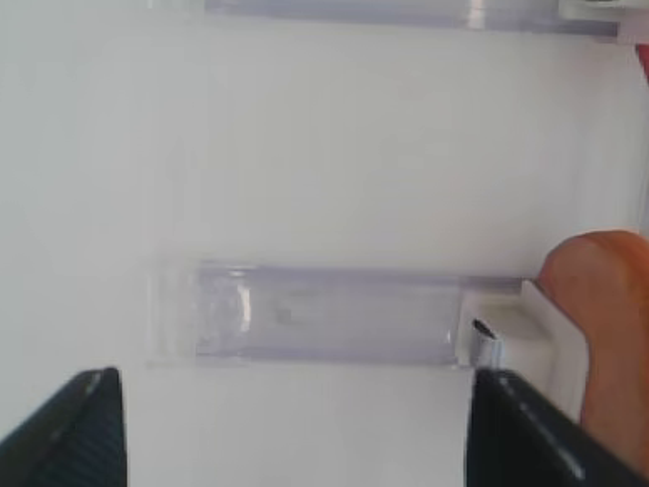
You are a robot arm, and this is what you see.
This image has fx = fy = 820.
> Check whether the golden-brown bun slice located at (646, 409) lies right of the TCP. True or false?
true
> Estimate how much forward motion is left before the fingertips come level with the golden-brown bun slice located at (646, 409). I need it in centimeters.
I'd say 6.0 cm.
